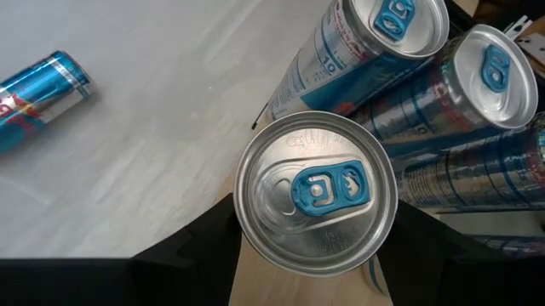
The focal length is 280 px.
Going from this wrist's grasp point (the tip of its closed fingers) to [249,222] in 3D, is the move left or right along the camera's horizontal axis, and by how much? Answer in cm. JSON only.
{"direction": "left", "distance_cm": 1.8}

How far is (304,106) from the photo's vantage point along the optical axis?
176 millimetres

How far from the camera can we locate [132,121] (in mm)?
339

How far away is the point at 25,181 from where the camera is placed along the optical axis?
0.292 metres

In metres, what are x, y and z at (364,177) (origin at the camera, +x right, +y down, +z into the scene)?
(0.027, 0.007, 0.083)

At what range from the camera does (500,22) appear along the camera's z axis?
48.9 cm

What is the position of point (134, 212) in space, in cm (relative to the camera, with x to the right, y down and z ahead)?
(-16.2, 6.5, 31.5)

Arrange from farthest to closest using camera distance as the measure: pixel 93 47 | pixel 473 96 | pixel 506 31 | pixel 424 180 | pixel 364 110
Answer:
pixel 506 31
pixel 93 47
pixel 424 180
pixel 364 110
pixel 473 96

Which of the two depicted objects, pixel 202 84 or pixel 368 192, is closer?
pixel 368 192

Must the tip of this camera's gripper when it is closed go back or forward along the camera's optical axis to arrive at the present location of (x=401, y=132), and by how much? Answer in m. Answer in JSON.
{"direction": "forward", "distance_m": 0.046}

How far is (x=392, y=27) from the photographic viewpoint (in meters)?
0.116

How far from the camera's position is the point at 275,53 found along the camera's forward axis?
0.425m

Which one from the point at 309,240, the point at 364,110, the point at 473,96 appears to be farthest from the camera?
the point at 364,110

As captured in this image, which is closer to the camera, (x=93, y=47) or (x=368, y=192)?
(x=368, y=192)

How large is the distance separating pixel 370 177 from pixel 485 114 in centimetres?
7.7

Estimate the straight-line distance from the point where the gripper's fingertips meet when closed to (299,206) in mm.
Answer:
28

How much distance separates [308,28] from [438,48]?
1.226 feet

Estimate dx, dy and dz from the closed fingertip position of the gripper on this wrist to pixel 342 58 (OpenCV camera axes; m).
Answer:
(0.022, -0.065, 0.019)

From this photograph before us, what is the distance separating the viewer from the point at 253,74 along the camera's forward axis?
1.327ft

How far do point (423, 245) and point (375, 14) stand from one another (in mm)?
96

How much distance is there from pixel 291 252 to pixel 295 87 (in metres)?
0.119

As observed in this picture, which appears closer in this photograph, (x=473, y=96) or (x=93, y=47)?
(x=473, y=96)

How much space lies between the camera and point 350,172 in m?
0.084

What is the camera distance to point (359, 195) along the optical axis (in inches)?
3.25

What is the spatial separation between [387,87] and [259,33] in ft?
1.089

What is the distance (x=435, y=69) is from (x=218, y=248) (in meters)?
0.123

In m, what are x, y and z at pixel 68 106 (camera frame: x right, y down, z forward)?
(-0.226, -0.054, 0.298)
